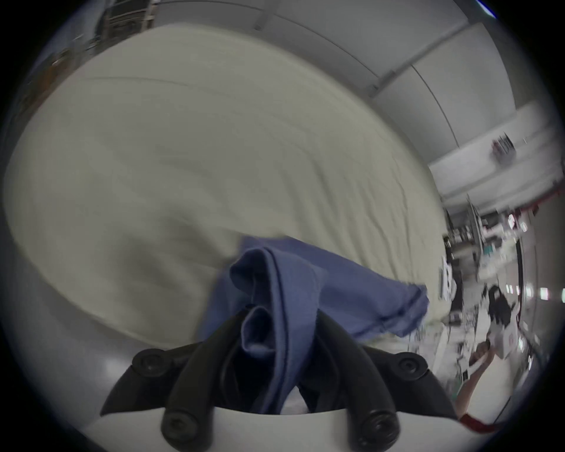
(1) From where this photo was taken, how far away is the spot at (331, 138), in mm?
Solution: I'd say 327 mm.
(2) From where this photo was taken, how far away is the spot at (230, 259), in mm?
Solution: I'd say 170 mm.
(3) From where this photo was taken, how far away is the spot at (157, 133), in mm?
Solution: I'd say 161 mm.
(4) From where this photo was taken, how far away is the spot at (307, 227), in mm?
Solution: I'd say 232 mm.
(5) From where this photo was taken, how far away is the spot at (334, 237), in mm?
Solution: I'd say 252 mm.
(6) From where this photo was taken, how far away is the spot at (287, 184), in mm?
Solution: I'd say 235 mm.
